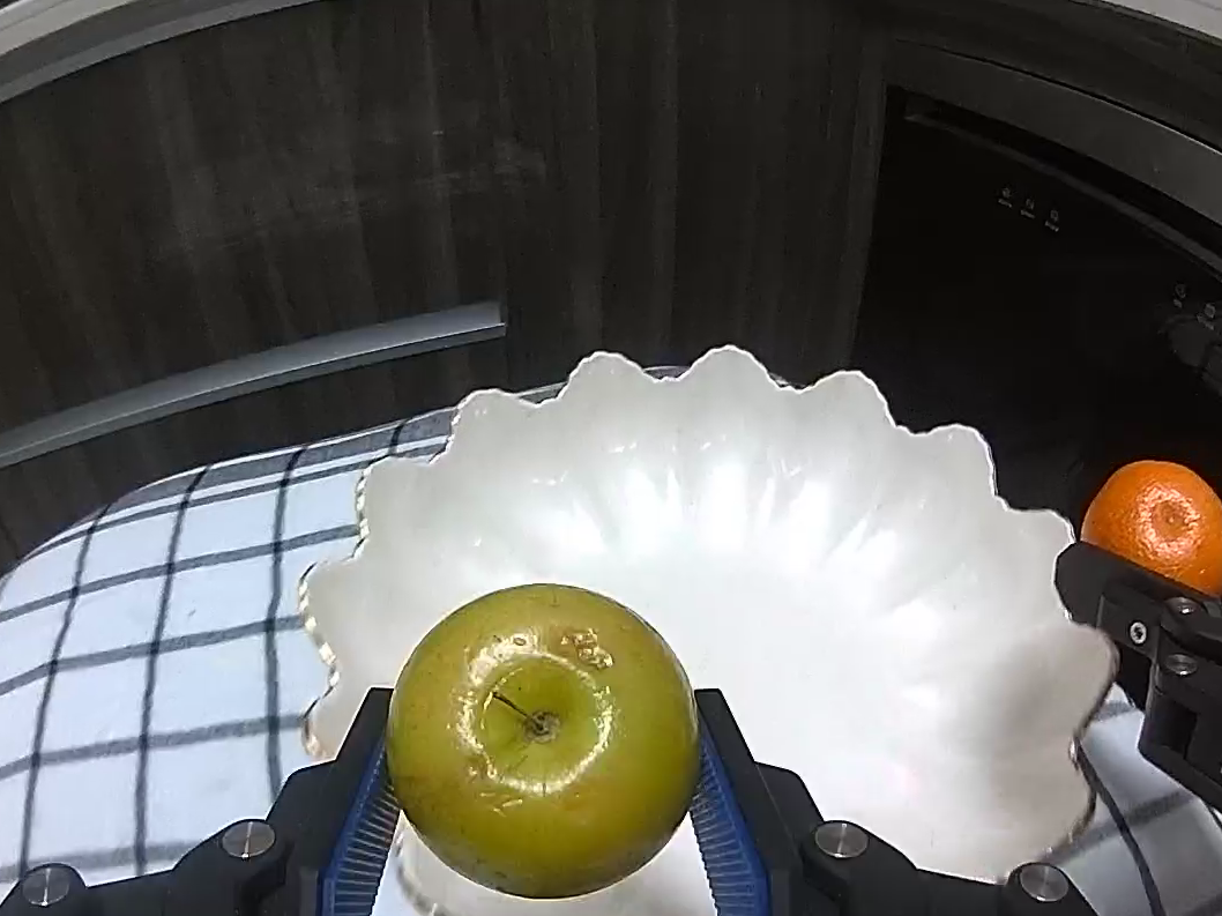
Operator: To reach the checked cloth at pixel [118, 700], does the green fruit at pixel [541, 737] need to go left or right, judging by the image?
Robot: Left.
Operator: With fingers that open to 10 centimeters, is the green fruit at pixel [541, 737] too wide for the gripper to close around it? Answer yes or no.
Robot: No.
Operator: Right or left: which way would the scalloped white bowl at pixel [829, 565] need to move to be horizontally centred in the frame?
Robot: Left.
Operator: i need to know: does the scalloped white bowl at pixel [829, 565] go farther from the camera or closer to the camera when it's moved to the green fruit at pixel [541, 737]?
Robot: Closer.
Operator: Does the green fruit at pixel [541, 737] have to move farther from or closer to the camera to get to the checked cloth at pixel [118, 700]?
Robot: Farther.
